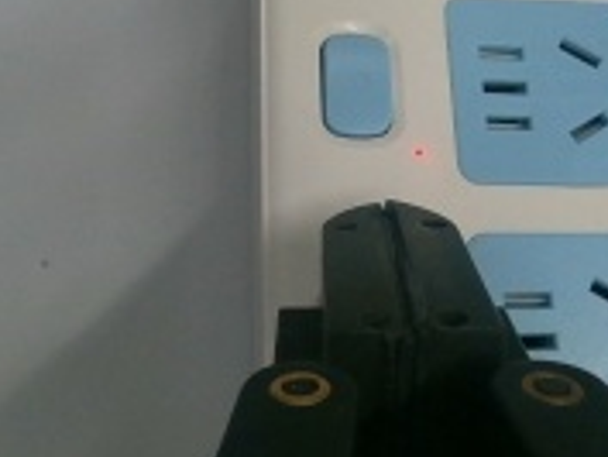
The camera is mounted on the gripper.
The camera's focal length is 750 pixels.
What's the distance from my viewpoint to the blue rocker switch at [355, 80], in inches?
About 4.9 inches

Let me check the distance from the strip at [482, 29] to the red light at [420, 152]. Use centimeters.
About 2.6 centimeters

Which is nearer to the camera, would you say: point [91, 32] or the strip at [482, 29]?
The strip at [482, 29]

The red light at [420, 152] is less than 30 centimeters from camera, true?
Yes

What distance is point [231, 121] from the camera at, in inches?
About 5.8 inches

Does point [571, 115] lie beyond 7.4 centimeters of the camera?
Yes

